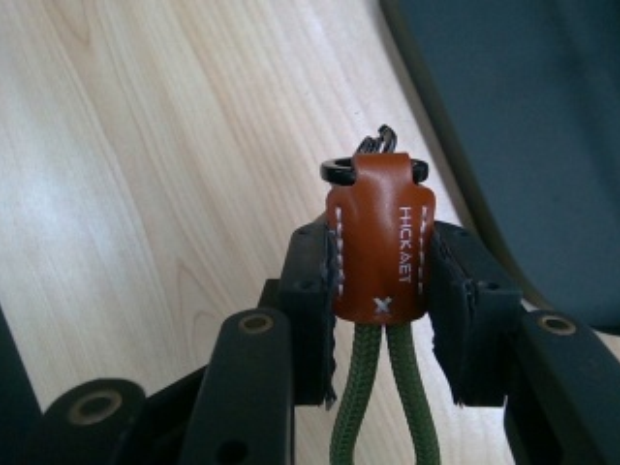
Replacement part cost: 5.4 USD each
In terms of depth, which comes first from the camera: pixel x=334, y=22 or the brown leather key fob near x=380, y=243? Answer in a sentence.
Looking at pixel x=334, y=22 and the brown leather key fob near x=380, y=243, what sits nearer the lens is the brown leather key fob near x=380, y=243.
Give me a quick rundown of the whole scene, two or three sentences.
A black two-jaw gripper is holding a brown leather fob with white stitching and a looped green cord. Behind it is a light wood-grain surface. A dark, smooth object fills the upper right corner.
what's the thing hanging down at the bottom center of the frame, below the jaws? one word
Cord
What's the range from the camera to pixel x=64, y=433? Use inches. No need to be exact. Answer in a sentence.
Measured from the camera, pixel x=64, y=433 is 2 inches away.
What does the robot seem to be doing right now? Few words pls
Gripping and holding an item
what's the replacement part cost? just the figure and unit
5.4 USD each
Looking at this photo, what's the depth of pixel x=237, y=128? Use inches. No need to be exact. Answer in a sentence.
The camera depth at pixel x=237, y=128 is 10 inches.
